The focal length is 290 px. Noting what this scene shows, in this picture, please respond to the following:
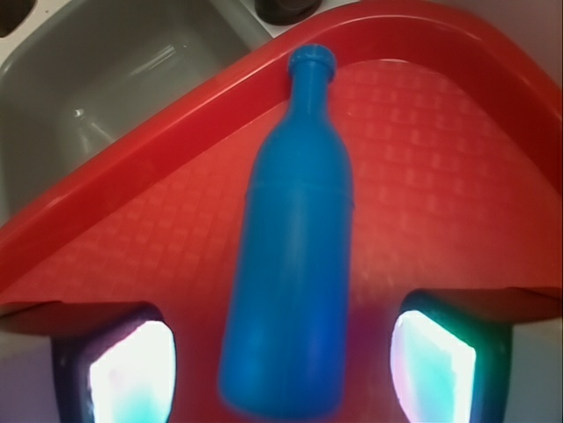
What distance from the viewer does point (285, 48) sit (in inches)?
4.69
